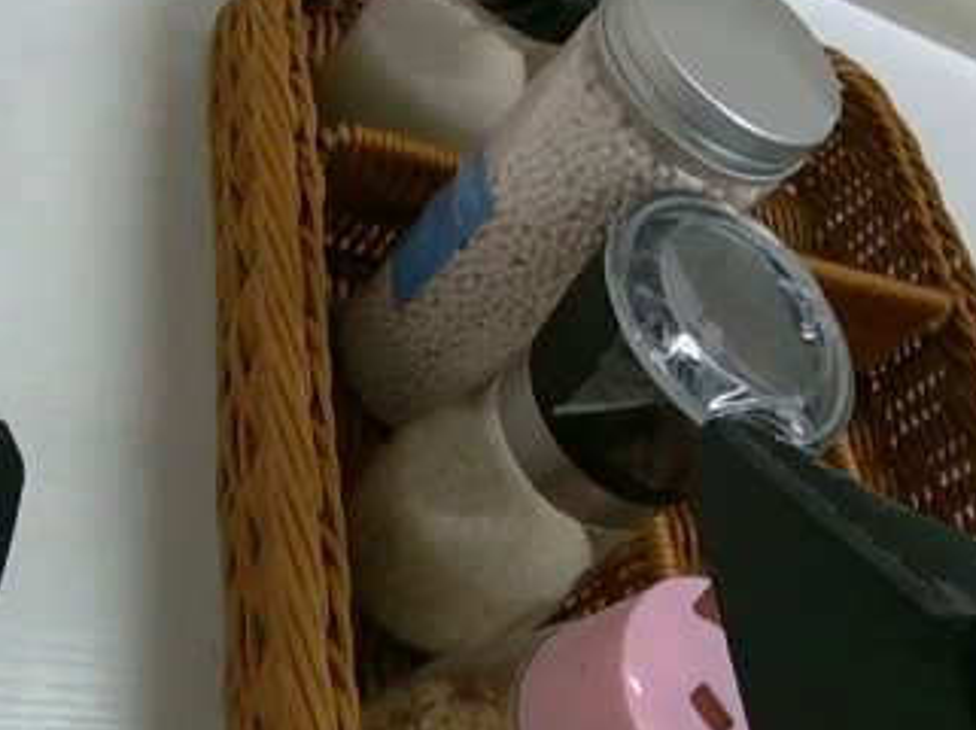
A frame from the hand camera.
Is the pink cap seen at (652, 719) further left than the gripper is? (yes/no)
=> no
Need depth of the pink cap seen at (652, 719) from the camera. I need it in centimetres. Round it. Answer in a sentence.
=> The pink cap seen at (652, 719) sits 21 cm from the camera.
